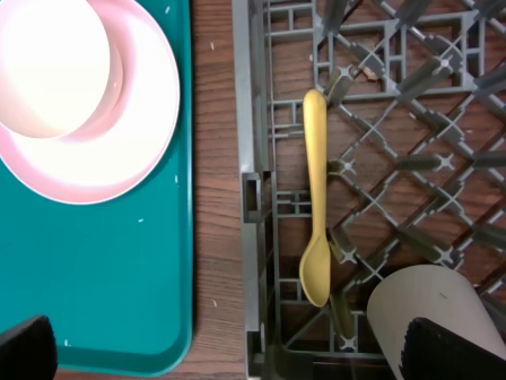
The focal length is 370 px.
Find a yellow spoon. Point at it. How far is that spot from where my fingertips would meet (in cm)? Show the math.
Where the fingertips would meet: at (227, 336), depth: about 9.5 cm
Yellow spoon: at (315, 204), depth: about 26.1 cm
Forward = object depth - fingertip depth = 26.1 - 9.5 = 16.6 cm
Right of the fingertips: about 6.2 cm
Down from the fingertips: about -3.3 cm
Distance = sqrt(forward^2 + right^2 + down^2) = sqrt(16.6^2 + 6.2^2 + (-3.3)^2) = 18.0 cm
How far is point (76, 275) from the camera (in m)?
0.351
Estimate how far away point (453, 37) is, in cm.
26.2
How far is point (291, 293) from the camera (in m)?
0.301
